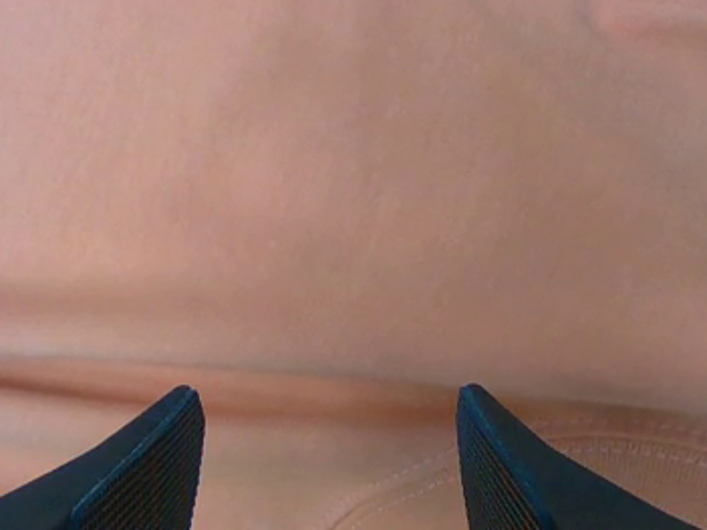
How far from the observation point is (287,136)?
19.6 centimetres

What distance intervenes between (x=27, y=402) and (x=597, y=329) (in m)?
0.160

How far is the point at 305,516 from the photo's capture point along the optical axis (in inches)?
8.31

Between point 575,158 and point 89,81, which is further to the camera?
point 89,81

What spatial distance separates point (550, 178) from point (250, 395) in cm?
9.4

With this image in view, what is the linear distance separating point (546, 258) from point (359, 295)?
1.81 inches

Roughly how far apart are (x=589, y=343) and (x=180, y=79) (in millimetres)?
119

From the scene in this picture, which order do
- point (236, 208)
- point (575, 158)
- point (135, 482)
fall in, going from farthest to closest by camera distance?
point (236, 208), point (575, 158), point (135, 482)

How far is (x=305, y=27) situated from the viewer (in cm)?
19.1

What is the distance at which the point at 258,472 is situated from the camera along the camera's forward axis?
8.38 inches

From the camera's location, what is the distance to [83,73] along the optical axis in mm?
208

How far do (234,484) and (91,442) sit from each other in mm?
45

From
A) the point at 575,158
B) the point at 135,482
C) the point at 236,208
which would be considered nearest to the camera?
the point at 135,482

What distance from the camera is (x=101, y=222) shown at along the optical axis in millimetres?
214

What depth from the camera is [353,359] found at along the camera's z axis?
201mm

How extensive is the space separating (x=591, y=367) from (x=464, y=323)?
1.23 inches

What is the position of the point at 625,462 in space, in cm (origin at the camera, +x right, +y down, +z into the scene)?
(6.5, 4.7, 18.7)

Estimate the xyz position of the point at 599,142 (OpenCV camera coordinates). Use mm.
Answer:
(55, -27, 178)

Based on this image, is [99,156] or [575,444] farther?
[99,156]

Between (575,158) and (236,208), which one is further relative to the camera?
(236,208)

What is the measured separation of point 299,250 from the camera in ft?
0.656

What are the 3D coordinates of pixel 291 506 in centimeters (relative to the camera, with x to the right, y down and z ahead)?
(-1.7, 6.5, 21.2)

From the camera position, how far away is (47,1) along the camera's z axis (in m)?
0.207
